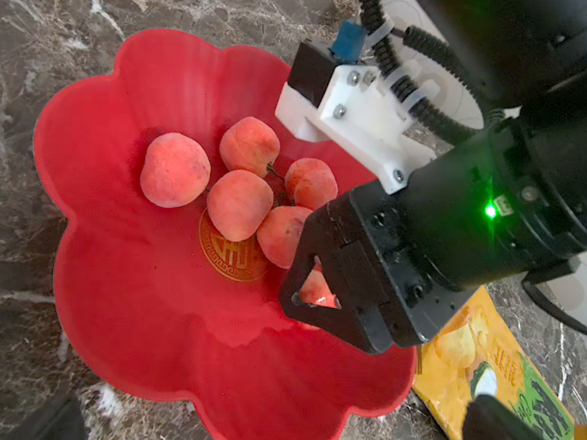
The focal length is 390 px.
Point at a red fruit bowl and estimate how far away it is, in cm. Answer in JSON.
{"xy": [178, 327], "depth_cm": 21.5}
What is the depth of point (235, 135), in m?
0.276
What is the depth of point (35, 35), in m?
0.260
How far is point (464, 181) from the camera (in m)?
0.156
